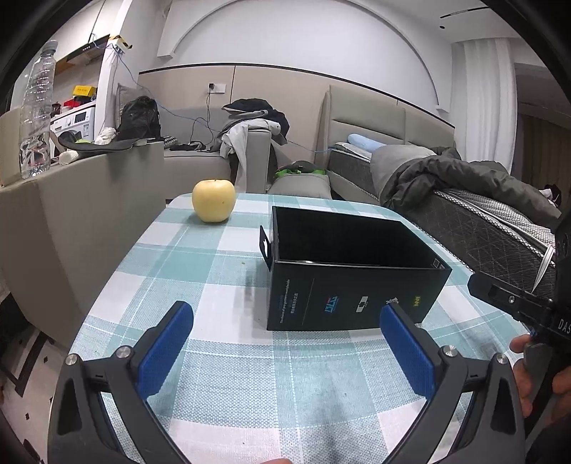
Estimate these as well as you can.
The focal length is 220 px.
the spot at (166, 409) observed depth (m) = 0.1
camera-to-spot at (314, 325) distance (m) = 0.2
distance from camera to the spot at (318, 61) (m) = 1.5
